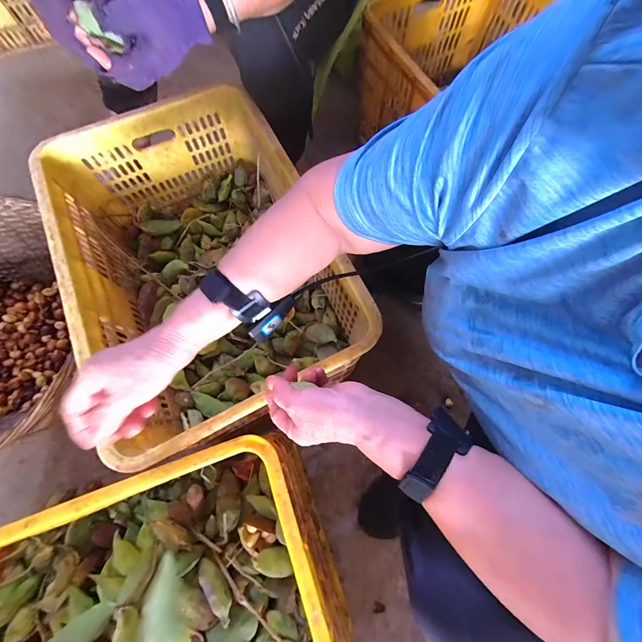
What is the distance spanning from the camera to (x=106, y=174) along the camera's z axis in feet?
1.970

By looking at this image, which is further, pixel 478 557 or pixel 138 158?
pixel 138 158

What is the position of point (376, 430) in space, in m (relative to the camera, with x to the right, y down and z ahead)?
(0.048, 0.095, 0.251)

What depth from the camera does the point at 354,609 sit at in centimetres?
57.7

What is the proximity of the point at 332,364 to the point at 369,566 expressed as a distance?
0.506 metres

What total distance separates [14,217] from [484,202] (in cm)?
90.9

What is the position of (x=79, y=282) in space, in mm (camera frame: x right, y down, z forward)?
(-383, -61, 461)

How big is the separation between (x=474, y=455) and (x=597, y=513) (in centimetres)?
7.6

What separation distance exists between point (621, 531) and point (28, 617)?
2.535 feet

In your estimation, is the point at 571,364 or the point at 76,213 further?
the point at 76,213

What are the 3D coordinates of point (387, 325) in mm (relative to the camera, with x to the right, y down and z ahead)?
(169, 12, 738)

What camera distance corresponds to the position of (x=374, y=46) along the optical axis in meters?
0.647

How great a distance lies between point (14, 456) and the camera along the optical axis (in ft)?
2.067

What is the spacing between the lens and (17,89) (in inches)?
36.99

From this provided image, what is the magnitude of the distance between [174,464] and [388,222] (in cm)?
37.7

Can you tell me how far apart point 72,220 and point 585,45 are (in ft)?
2.241

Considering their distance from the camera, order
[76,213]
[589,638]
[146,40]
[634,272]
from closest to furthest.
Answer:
[634,272] → [589,638] → [146,40] → [76,213]

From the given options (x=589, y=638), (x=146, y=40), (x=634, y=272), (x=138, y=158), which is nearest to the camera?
(x=634, y=272)

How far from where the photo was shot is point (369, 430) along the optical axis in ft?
0.830

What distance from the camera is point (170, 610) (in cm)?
27.6

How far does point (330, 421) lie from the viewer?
266 millimetres

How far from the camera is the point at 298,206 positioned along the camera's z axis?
28.8 cm

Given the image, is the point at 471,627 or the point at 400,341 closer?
the point at 471,627
